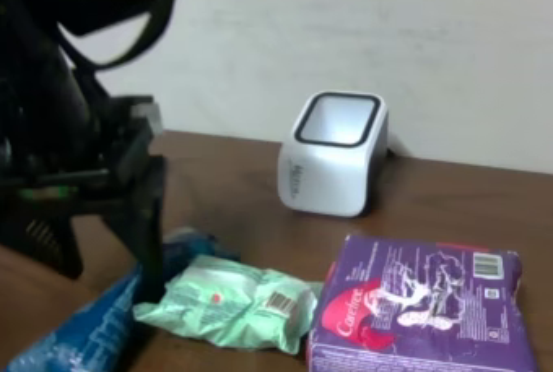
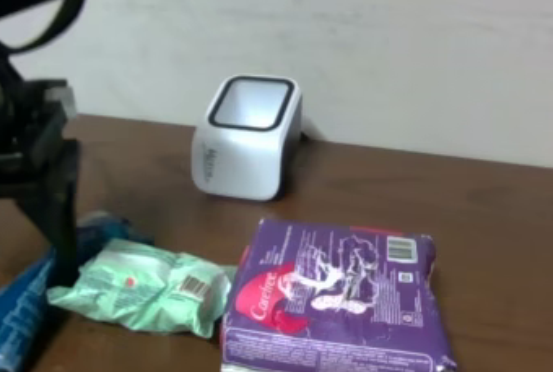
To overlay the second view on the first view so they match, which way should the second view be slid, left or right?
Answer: right
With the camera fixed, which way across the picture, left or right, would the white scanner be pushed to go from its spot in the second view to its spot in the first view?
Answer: right
